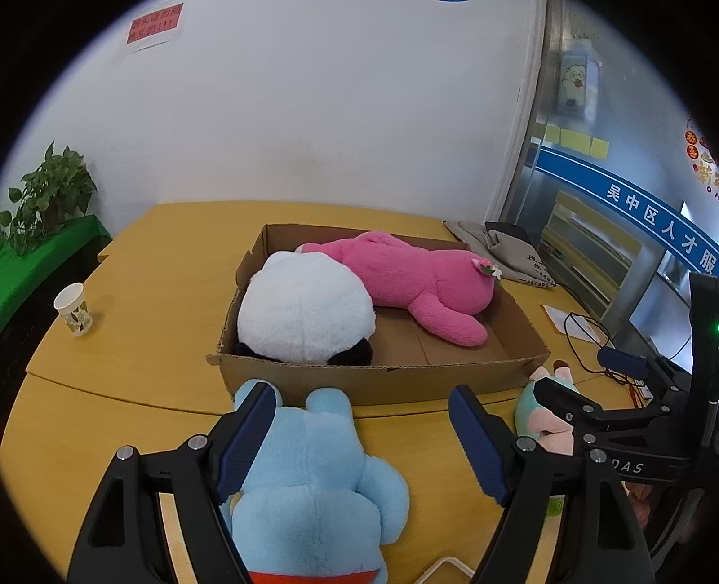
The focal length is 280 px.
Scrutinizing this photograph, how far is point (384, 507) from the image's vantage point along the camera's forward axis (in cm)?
18.5

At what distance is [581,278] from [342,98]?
982 millimetres

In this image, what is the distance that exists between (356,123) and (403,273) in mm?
639

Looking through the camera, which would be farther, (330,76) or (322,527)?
(330,76)

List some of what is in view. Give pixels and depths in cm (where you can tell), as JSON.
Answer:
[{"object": "blue toy", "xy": [310, 485], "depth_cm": 15.8}, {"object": "cardboard box", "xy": [378, 382], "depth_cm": 28.2}, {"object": "panda toy", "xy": [306, 308], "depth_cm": 26.7}, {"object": "pink toy", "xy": [414, 281], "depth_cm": 42.5}, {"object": "paper cup", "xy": [74, 309]}, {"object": "yellow table", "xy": [148, 279], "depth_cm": 42.8}]

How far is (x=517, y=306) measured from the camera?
429 mm

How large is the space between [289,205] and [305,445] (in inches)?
32.30

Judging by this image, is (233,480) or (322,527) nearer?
(233,480)

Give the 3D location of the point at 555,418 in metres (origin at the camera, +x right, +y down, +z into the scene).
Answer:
(0.218, 0.121, 0.235)

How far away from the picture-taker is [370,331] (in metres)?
0.32

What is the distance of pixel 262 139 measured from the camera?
72.1 centimetres

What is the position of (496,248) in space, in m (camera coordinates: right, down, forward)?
(0.388, -0.178, 0.707)

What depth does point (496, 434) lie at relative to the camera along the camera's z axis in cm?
7.8

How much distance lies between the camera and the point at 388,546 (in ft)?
0.63

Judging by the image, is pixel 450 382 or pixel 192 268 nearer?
pixel 450 382

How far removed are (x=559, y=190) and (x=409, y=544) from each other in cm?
111.8

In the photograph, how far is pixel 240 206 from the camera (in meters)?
0.79

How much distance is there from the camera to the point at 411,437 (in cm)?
29.8
